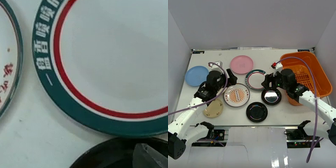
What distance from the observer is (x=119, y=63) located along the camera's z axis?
1.093 feet

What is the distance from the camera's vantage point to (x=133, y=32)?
0.339 m

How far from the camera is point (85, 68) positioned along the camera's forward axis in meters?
0.337

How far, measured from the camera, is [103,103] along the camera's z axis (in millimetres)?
318

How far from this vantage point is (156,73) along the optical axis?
0.323 m

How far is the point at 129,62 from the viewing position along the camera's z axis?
0.331 metres

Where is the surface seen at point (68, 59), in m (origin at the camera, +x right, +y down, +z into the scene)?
(-0.016, -0.025, 0.340)

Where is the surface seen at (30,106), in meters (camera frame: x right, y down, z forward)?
(-0.055, 0.023, 0.337)

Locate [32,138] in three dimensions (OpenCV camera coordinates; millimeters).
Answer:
(-52, 55, 328)

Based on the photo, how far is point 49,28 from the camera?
0.341m

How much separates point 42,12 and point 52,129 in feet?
0.388

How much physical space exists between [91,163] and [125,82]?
0.085m

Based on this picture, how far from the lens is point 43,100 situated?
33.7cm

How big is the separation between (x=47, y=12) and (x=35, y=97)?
87 millimetres

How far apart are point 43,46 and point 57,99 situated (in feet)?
0.190

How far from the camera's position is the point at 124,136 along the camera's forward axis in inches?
11.51
